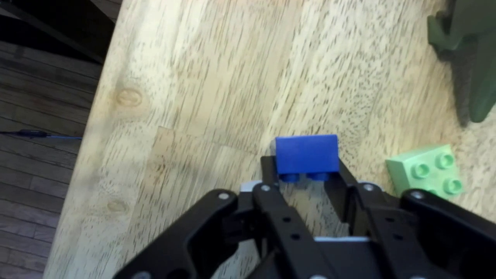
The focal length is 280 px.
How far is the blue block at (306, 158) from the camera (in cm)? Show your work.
True span ≈ 3.2 cm
Edge pixels: (275, 160), (338, 157)
Span in pixels = sqrt((338 - 275)^2 + (160 - 157)^2) = 63 px
Depth = focal length * true span / span in pixels = 280 * 3.2 / 63 = 14.2 cm
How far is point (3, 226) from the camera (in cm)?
108.8
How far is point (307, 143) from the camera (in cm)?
14.8
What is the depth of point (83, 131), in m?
1.067
